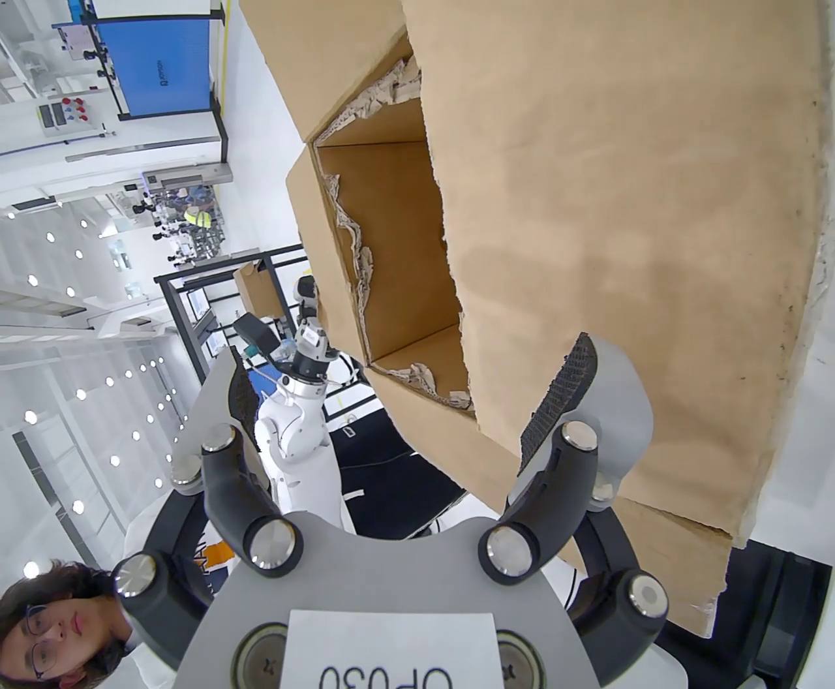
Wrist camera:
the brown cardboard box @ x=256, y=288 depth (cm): 121.5
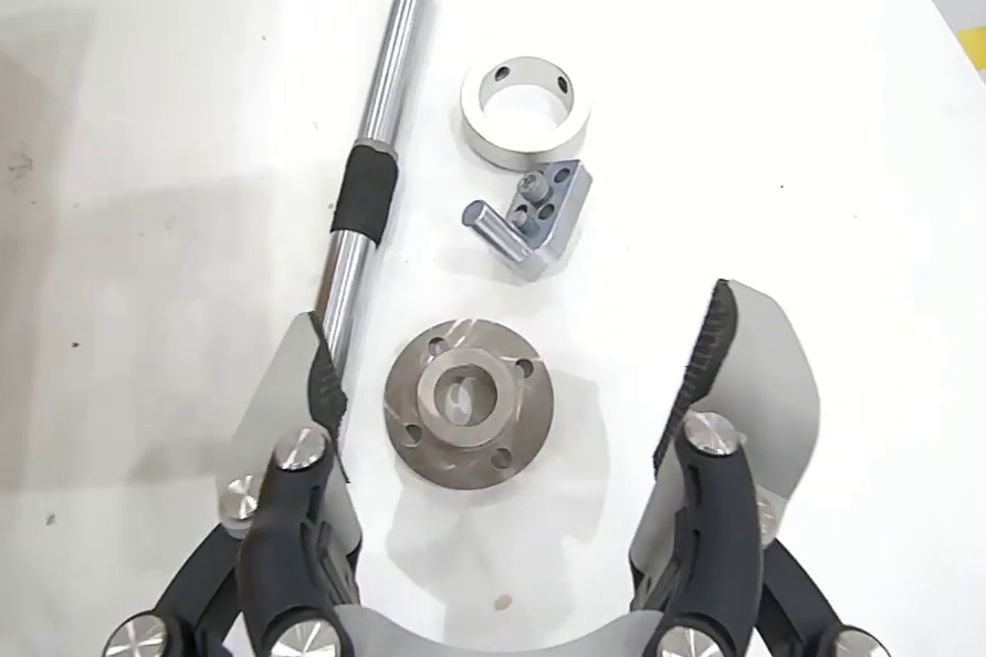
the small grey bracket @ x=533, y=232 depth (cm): 18.2
